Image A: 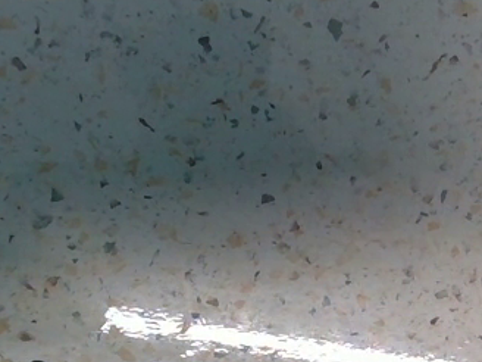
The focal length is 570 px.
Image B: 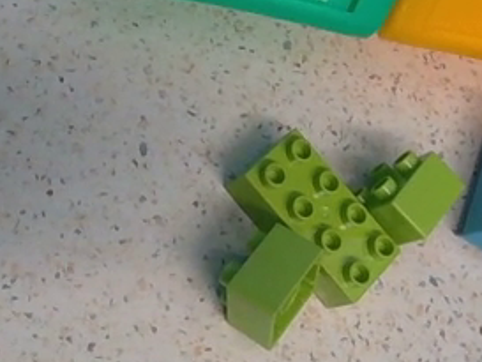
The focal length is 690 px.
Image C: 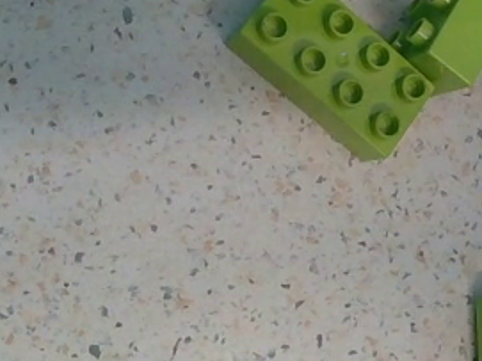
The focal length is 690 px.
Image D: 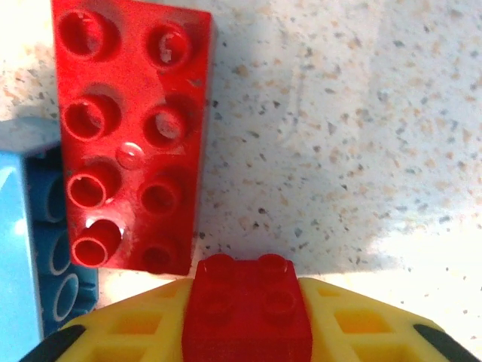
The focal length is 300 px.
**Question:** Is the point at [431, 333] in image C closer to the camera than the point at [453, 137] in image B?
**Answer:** yes

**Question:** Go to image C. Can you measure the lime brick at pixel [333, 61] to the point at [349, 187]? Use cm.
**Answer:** 4.6 cm

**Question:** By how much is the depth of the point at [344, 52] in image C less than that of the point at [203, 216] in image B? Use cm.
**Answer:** 4.9 cm

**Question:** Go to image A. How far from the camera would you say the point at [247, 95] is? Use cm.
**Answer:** 12.3 cm

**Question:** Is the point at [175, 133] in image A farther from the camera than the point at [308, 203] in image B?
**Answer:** no

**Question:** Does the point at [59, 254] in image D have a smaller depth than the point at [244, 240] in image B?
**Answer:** yes

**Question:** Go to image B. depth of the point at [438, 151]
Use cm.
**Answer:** 32.8 cm

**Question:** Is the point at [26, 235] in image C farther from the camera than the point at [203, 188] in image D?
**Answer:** yes

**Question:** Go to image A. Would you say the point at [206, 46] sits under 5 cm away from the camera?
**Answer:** no

